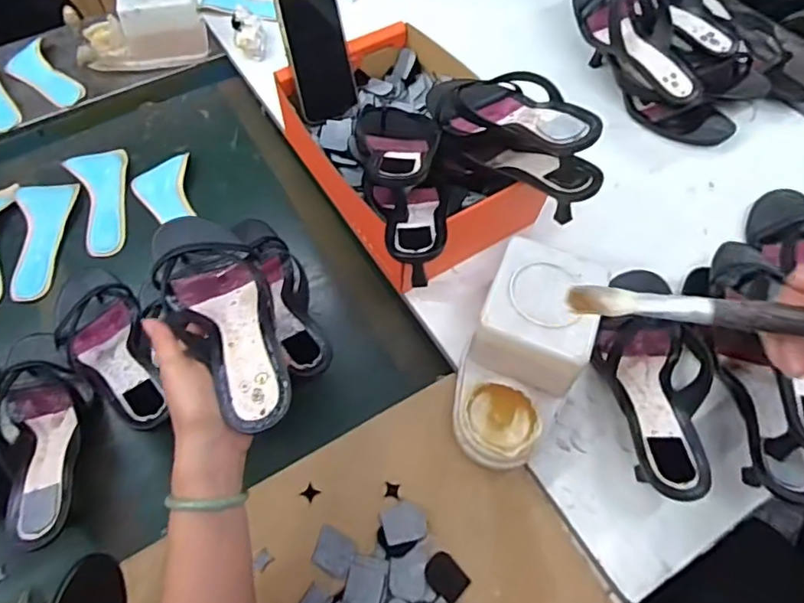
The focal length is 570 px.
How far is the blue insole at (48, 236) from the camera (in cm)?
73.1
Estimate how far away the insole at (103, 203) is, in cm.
76.0
